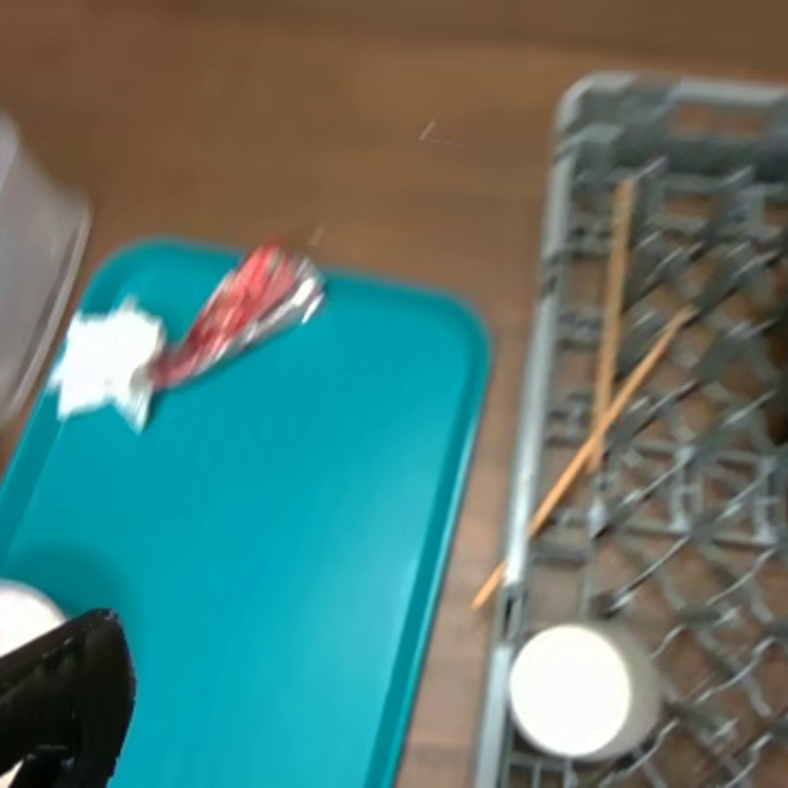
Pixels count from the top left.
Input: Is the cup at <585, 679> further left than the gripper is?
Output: No
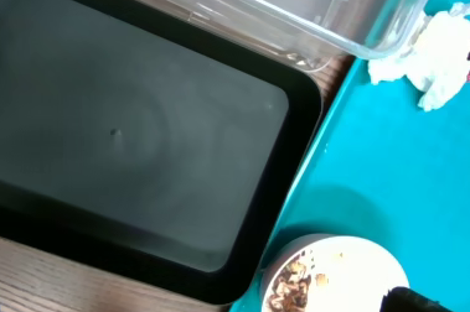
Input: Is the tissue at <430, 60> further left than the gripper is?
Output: No
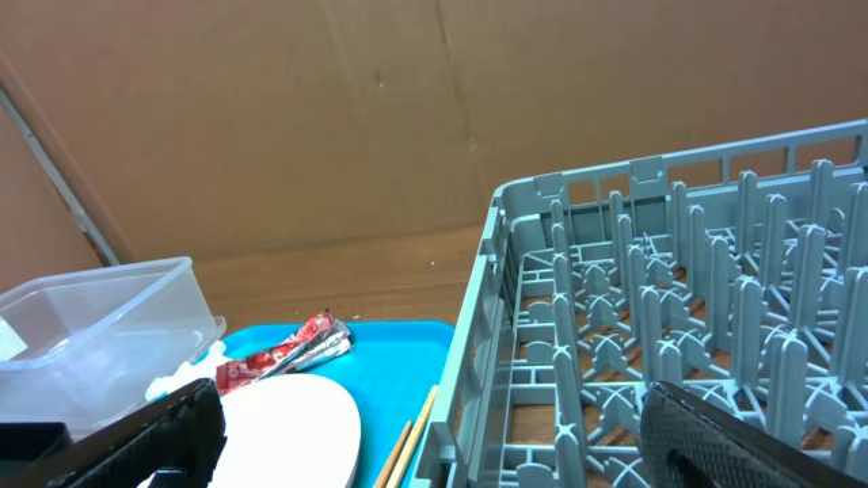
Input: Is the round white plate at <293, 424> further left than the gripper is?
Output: Yes
